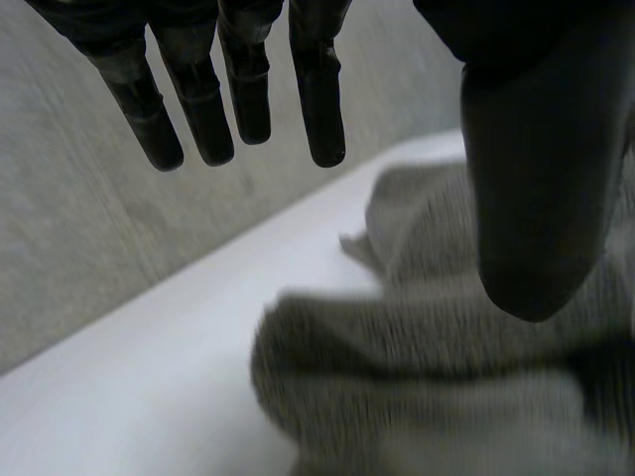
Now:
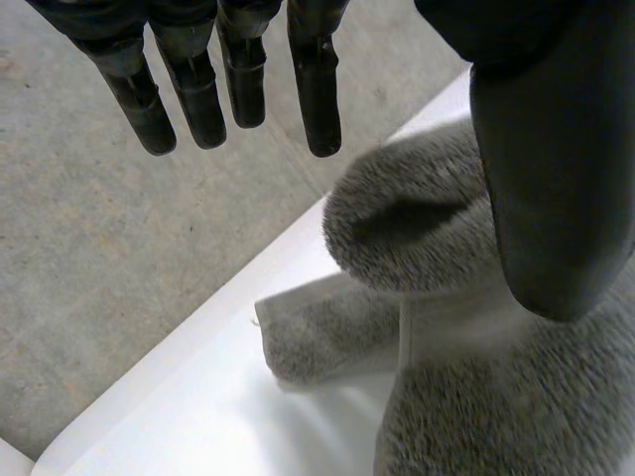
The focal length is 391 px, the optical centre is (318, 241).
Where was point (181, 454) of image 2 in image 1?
out of view
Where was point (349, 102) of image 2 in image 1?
[211, 185]
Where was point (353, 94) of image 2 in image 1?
[218, 178]
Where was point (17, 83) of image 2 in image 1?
out of view
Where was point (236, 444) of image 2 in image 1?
out of view
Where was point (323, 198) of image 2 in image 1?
[156, 289]
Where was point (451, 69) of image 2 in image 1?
[328, 173]
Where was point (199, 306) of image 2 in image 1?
out of view
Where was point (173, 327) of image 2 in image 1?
out of view
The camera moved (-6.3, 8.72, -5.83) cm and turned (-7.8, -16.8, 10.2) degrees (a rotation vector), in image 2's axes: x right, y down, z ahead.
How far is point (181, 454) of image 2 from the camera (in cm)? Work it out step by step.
In image 1: out of view, so can't triangulate
Depth by eye ≈ 30.5 cm
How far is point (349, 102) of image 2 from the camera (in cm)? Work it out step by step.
In image 1: (211, 185)
Lens distortion: small
With the camera's turn undone = (211, 185) rotated by (7.8, 16.8, -10.2) degrees = (314, 142)
Disparity in y = 142 - 102 = 40 px
Pixels from centre = 142 - 241 = -99 px
Depth = (focal length * move down - pixels from centre * move ahead) / disparity = (391 * 8.72 - (-99) * (-5.83)) / 40 = (3409.52 - 577.17) / 40 = 2832.35 / 40 = 70.8 cm
